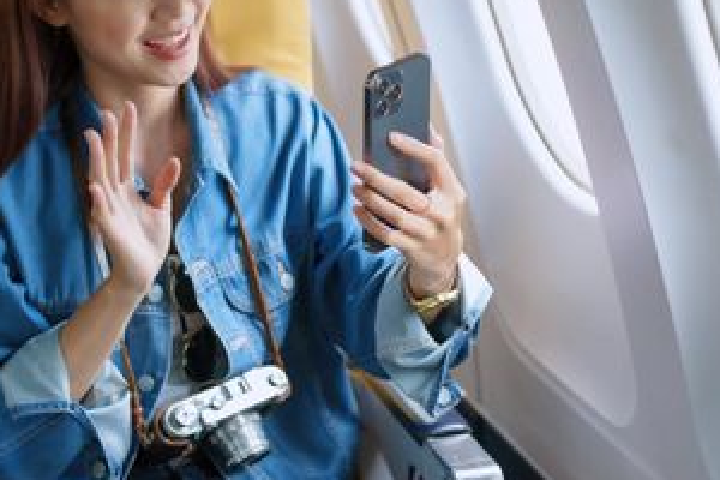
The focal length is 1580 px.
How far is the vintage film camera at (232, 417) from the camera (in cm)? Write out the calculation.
Endpoints: (162, 436), (289, 382)
Real size ≈ 19.9 cm
Size in pixels = √((289 - 162)² + (436 - 382)²) = 138 px
Depth = focal length · real size / size in pixels = 1580 · 19.9 / 138 = 227.8 cm
